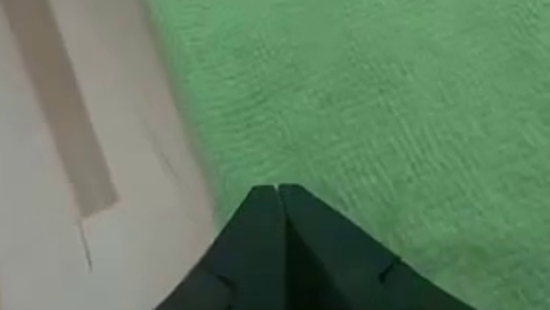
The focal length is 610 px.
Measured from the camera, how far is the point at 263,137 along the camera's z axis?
0.11 metres

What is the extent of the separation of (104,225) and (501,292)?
0.211 feet

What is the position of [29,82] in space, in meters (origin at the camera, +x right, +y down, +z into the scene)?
(-0.052, -0.015, 0.124)

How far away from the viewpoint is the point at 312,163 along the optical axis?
10.8 cm

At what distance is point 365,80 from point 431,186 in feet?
0.08

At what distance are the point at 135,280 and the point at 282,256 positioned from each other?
1.41 inches

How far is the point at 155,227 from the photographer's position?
0.349 ft

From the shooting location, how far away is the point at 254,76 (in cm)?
11.8

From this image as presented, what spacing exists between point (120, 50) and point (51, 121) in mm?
20

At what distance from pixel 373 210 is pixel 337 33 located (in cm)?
3.7

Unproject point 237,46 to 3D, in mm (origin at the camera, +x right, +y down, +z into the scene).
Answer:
(-8, -22, 121)

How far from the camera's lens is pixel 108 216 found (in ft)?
0.35

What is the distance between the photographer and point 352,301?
0.222 ft

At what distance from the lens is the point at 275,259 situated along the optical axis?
0.253 feet

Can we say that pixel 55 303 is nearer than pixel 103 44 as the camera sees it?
Yes

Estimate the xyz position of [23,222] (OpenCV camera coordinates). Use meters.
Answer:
(-0.046, 0.012, 0.110)

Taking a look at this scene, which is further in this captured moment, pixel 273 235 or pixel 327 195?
pixel 327 195

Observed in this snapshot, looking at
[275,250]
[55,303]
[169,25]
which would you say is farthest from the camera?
[169,25]

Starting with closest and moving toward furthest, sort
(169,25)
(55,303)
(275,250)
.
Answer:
1. (275,250)
2. (55,303)
3. (169,25)

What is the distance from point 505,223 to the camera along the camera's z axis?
97mm

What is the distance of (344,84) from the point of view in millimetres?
113
